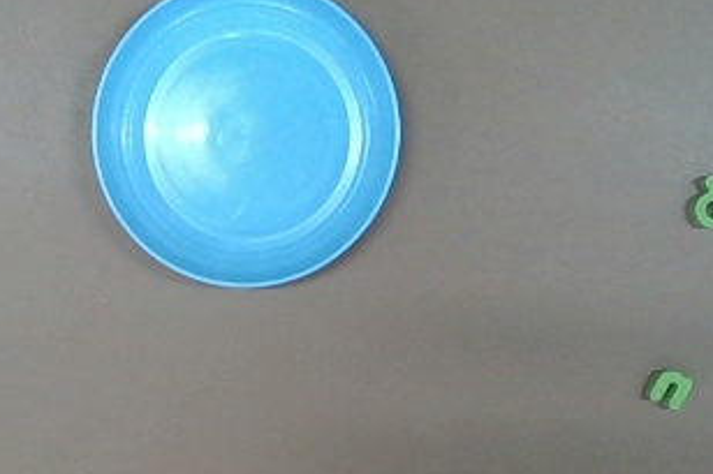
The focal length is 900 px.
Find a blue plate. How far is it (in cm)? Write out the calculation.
Position in the image: (246, 105)
Edges: (93, 131), (399, 131)
Size in pixels = 399 - 93 = 306 px
Real size ≈ 19.8 cm
Distance = focal length × real size / size in pixels = 900 × 19.8 / 306 = 58.2 cm
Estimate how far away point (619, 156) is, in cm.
59.5
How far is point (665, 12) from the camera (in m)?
0.58
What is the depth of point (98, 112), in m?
0.58
